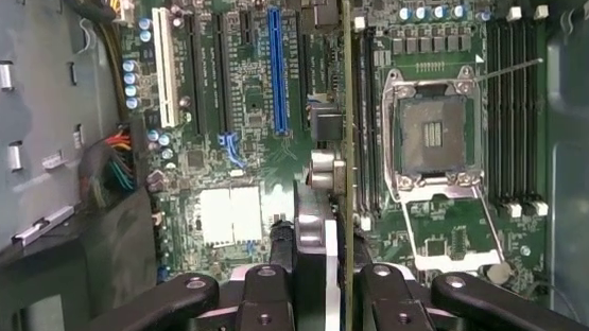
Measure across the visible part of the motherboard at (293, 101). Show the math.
True span: about 31.5 cm
Endpoints: (127, 103), (543, 100)
Apparent span = sqrt((543 - 127)^2 + (103 - 100)^2) = 416 px
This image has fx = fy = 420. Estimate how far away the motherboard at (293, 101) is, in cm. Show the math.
Distance from the camera = focal length * true span / apparent span = 420 * 31.5 / 416 = 31.8 cm
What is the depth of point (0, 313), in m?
0.176
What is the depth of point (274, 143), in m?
0.319
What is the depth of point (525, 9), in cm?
30.7
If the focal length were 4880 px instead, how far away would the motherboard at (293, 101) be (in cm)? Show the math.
Distance from the camera = focal length * true span / apparent span = 4880 * 31.5 / 416 = 369.5 cm
